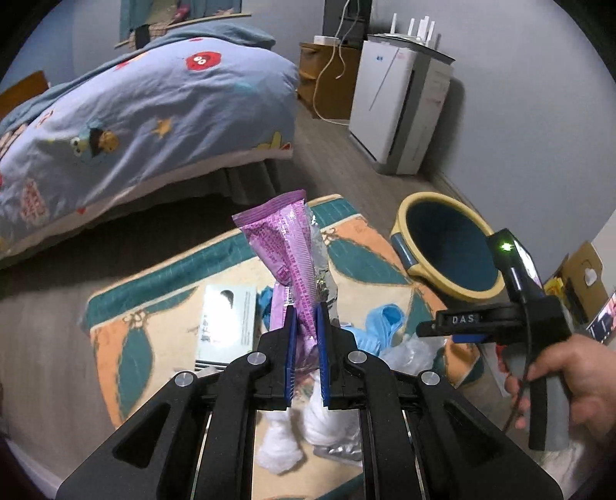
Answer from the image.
The distance from the camera to the printed packet at (296, 256) is 12.4 cm.
Along the camera's viewing axis, the air purifier at (397, 104) is 70.5 cm out.
The z-distance from the camera to the patterned rug at (154, 277) is 30.2 cm.
Between the purple snack wrapper at (281, 239) and the bin at (404, 215), the one that lies farther from the camera is the bin.
